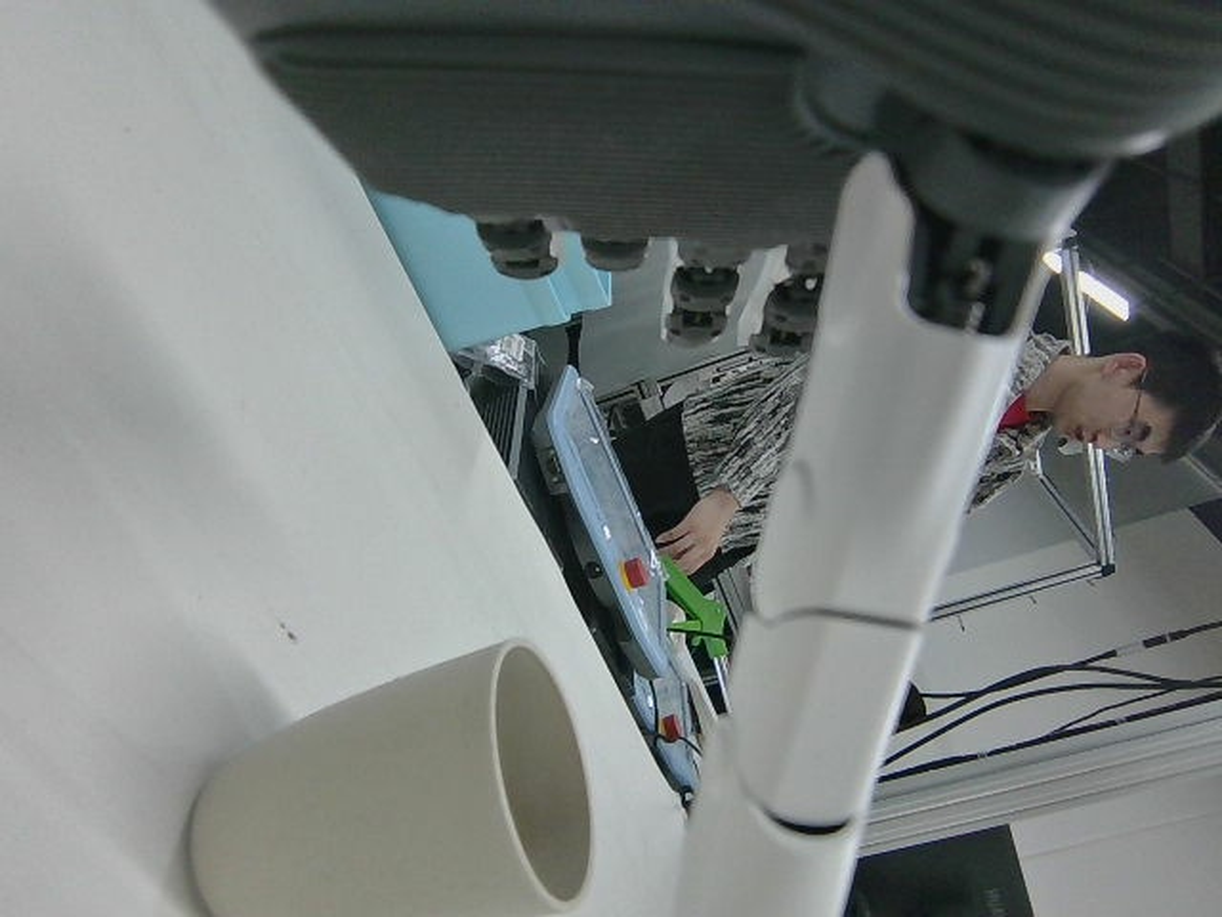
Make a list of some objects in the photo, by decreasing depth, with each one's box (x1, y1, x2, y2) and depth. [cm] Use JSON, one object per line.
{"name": "light blue box", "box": [367, 189, 611, 352], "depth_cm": 61.1}
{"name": "beige cup", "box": [191, 642, 592, 917], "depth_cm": 22.9}

